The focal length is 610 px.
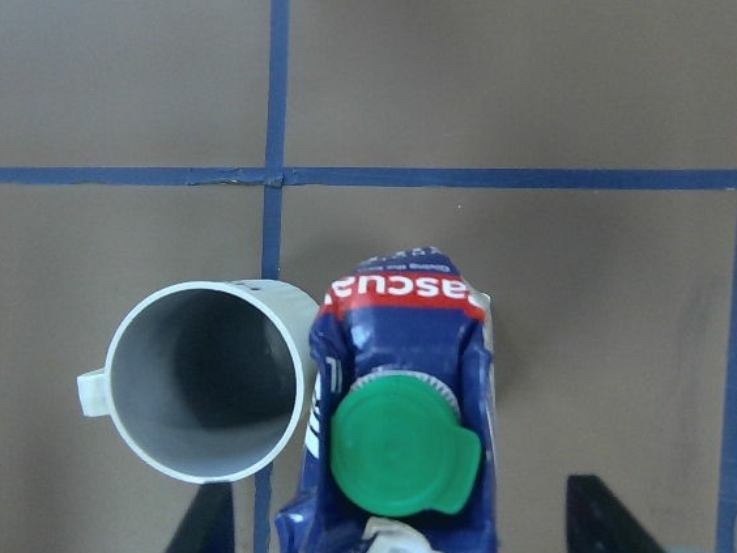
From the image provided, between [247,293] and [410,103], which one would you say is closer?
[247,293]

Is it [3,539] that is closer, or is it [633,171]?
[633,171]

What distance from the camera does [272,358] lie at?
33.5cm

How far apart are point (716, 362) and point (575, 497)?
200 mm

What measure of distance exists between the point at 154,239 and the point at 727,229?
30.1cm

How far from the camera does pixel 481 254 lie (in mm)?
320

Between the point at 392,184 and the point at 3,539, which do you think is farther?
the point at 3,539

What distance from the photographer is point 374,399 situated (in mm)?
135

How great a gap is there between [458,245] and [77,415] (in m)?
0.24

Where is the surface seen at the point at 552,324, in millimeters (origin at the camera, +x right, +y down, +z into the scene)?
(95, 25, 317)

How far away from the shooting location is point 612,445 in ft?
1.03

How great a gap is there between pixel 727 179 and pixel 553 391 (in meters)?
0.14

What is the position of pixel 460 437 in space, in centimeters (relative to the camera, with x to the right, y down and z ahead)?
(2.0, 3.5, 13.3)

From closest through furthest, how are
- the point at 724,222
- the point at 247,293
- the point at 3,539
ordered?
the point at 247,293 → the point at 724,222 → the point at 3,539

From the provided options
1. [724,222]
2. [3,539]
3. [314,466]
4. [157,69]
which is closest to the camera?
[314,466]

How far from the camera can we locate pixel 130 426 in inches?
9.83

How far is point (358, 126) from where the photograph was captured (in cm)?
32.5

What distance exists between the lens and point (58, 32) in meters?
0.34

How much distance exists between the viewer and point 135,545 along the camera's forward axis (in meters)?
0.35

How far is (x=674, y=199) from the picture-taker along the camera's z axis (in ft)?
1.01

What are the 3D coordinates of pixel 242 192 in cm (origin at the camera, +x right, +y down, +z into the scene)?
(-7.0, -4.6, 33.5)

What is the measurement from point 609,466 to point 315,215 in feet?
0.66

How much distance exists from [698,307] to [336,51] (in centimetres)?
22.8
